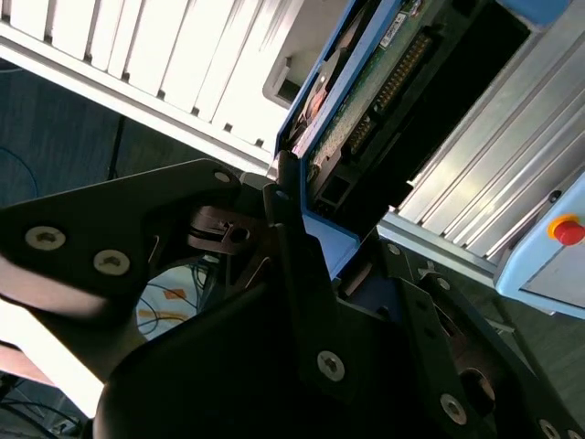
> The disk near (384, 74) is how far from the camera? A rough figure will do.
0.11 metres.
> How far back from the lens is the spot at pixel (543, 259)? A rough figure will do.
0.46 metres.
> Work out how far the spot at pixel (94, 326) is from the camera's viewpoint. A rough figure will do.
0.07 metres.
> How far is the spot at pixel (297, 164) from where the picture was taken? A rough figure will do.
0.15 metres.
> What's the depth of the spot at pixel (346, 388) in this frame? A rough figure will do.
0.06 metres.
> I want to know how far the spot at pixel (94, 326) is from the disk near (384, 74). A rough figure will do.
0.10 metres.
